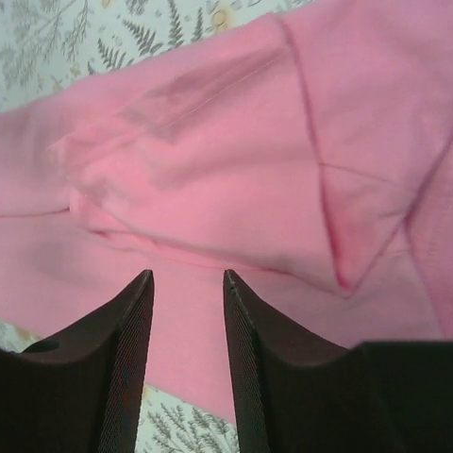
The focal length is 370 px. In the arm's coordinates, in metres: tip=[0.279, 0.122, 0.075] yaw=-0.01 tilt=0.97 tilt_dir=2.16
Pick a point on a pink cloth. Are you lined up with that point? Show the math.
Pink cloth: at (300, 150)
Spot straight below the gripper: (251, 259)
Gap right in the picture ≈ 0.024 m
Gap up in the picture ≈ 0.052 m
Picture right, in the arm's axes = (cos(yaw), sin(yaw)) = (cos(-0.01), sin(-0.01)) = (1.000, -0.010)
Picture up, in the arm's axes = (-sin(yaw), cos(yaw)) = (0.010, 1.000)
Move = gap right × picture right + gap up × picture up = 0.024 × (1.000, -0.010) + 0.052 × (0.010, 1.000) = (0.025, 0.052) m
Target = tip + move = (0.279, 0.122) + (0.025, 0.052) = (0.304, 0.174) m
Length of the move = √(0.025² + 0.052²) = 0.058 m
Lined up (within 0.02 m)? 0.058 ≥ 0.02, so no
